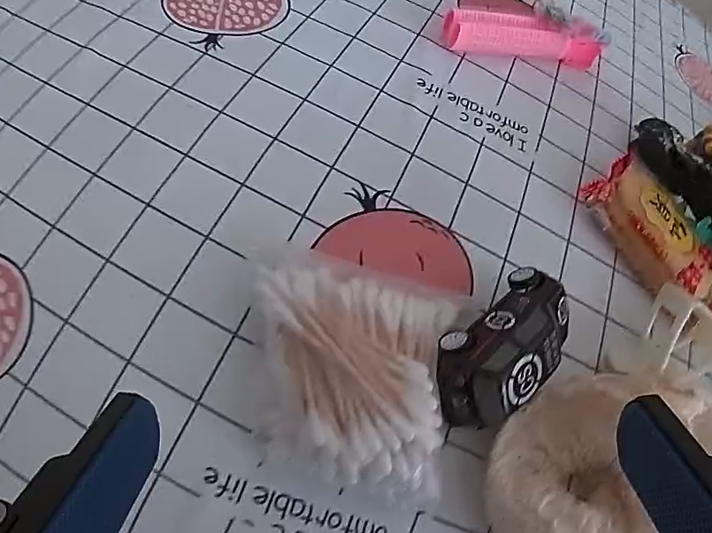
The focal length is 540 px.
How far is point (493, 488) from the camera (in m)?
0.163
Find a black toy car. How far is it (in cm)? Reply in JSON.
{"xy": [493, 368], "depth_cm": 16.5}
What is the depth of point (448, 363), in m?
0.170
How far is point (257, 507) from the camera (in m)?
0.154
